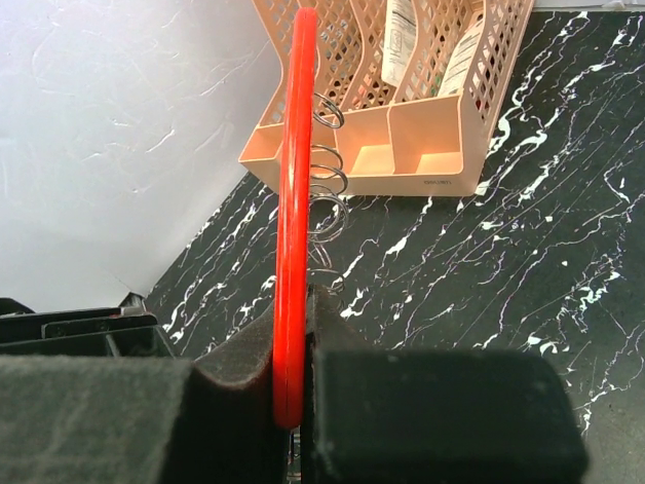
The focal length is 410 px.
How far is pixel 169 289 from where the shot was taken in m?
0.706

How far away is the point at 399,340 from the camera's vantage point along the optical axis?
1.327 feet

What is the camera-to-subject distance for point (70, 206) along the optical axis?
642 mm

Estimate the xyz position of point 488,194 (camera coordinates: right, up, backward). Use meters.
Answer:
(0.176, 0.050, -0.428)

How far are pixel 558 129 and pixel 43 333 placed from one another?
46.8 centimetres

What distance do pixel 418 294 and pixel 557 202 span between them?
15.8 centimetres

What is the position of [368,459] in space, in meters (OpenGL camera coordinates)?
(0.004, -0.018, -0.033)

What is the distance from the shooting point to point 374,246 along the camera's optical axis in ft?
1.591

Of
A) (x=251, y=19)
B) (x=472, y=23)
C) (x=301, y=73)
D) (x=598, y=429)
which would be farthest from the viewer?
(x=251, y=19)

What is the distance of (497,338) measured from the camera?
35.1cm

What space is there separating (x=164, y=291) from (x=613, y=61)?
71.0 centimetres

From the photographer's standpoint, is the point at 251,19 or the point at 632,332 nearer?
the point at 632,332

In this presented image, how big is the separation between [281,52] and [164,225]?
36.5 cm

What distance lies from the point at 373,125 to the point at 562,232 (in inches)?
9.62

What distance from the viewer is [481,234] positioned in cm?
40.9

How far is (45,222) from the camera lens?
0.633m

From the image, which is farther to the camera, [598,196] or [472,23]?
[472,23]

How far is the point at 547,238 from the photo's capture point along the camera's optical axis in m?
0.368

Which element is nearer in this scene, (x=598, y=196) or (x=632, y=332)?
(x=632, y=332)

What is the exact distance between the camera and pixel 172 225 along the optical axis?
0.747 meters

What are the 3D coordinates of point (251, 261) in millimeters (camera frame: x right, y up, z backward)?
(-107, -29, -609)

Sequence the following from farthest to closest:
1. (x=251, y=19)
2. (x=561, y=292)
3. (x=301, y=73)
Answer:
1. (x=251, y=19)
2. (x=561, y=292)
3. (x=301, y=73)

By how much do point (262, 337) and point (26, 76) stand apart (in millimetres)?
645
